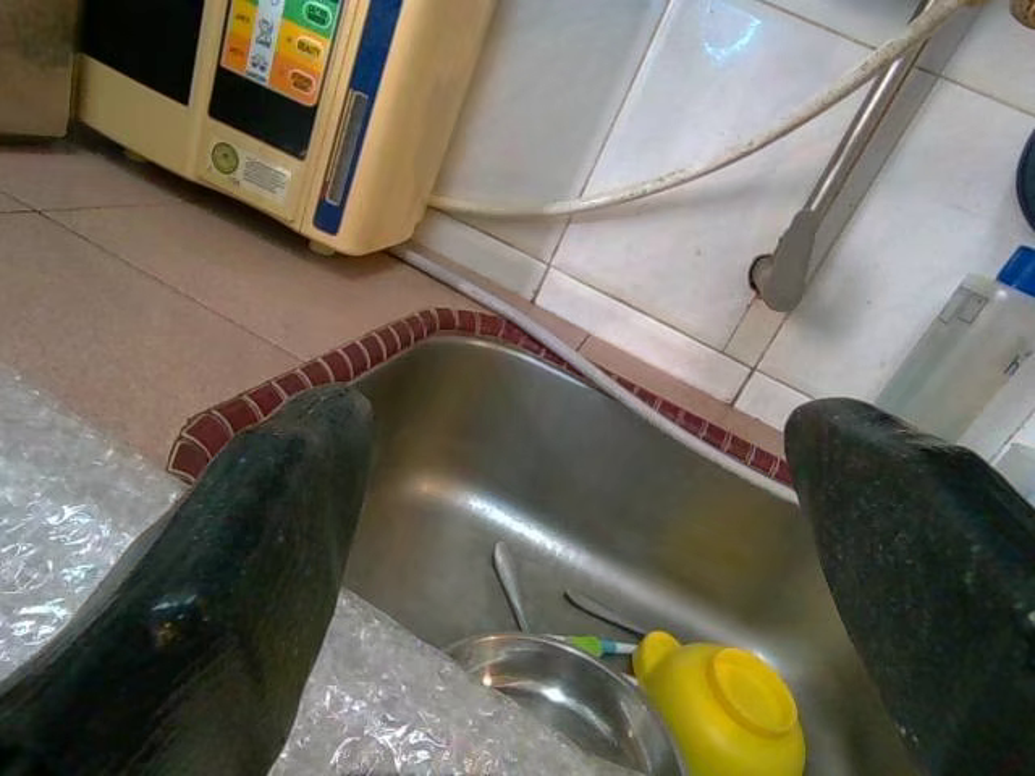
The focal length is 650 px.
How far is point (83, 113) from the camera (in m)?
0.432
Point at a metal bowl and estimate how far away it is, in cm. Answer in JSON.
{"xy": [558, 697], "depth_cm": 40.9}
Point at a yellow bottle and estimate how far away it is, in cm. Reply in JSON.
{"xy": [720, 704], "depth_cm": 39.3}
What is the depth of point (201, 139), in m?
0.415
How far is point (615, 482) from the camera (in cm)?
49.9
